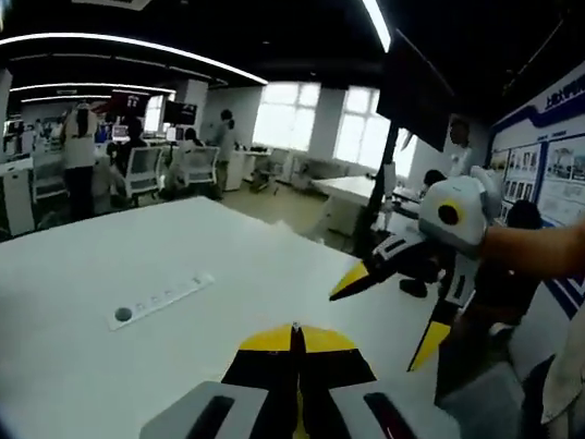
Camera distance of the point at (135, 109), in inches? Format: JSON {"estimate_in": 94.2}
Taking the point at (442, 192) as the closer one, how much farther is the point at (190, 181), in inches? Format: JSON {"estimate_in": 105.7}
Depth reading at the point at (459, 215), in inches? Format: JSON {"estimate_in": 6.6}
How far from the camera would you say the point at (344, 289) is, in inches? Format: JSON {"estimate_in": 8.7}
